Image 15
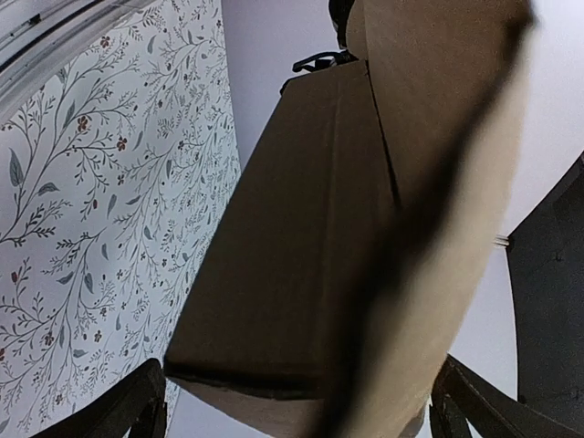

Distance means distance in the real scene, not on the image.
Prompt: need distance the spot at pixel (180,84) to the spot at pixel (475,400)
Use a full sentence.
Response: The straight-line distance between the spot at pixel (180,84) and the spot at pixel (475,400) is 511 mm.

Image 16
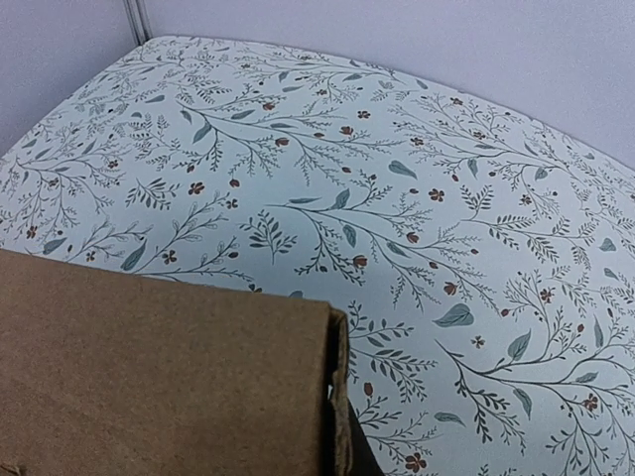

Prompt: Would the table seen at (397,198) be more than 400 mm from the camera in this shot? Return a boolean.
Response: False

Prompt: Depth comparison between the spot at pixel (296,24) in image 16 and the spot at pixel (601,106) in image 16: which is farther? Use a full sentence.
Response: Looking at the spot at pixel (296,24) in image 16 and the spot at pixel (601,106) in image 16, the one further back is the spot at pixel (296,24) in image 16.

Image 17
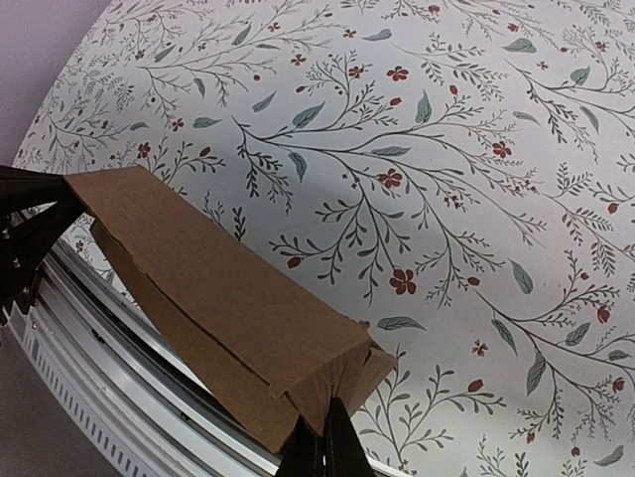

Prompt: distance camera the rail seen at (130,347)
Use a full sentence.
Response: From where the picture was taken, the rail seen at (130,347) is about 268 mm away.

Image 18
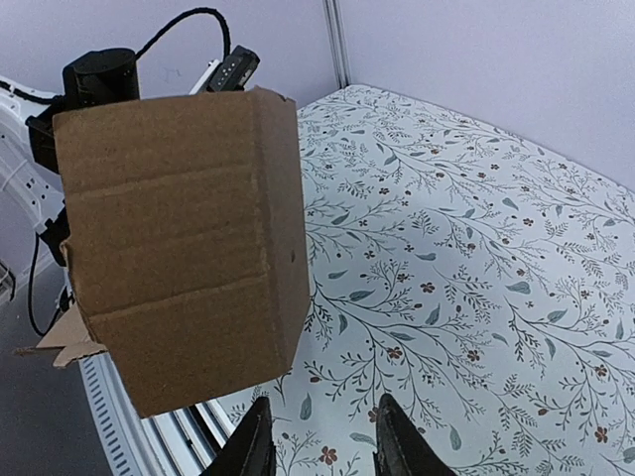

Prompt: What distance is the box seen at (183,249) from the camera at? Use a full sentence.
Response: Seen from the camera, the box seen at (183,249) lies at a depth of 78 mm.

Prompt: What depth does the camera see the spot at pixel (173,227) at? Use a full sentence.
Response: From the viewpoint of this photo, the spot at pixel (173,227) is 75 mm away.

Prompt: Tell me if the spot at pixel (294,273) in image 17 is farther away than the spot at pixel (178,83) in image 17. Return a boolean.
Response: False

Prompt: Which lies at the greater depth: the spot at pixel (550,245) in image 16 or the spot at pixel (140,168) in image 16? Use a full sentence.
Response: Out of the spot at pixel (550,245) in image 16 and the spot at pixel (140,168) in image 16, the one further from the camera is the spot at pixel (140,168) in image 16.

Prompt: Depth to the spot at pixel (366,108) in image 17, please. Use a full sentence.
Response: Measured from the camera, the spot at pixel (366,108) in image 17 is 254 mm away.

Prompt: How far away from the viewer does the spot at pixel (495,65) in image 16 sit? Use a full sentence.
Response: The camera sees the spot at pixel (495,65) in image 16 at a depth of 387 mm.

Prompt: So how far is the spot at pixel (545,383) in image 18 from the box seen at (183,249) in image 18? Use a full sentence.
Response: The distance of the spot at pixel (545,383) in image 18 from the box seen at (183,249) in image 18 is about 376 mm.

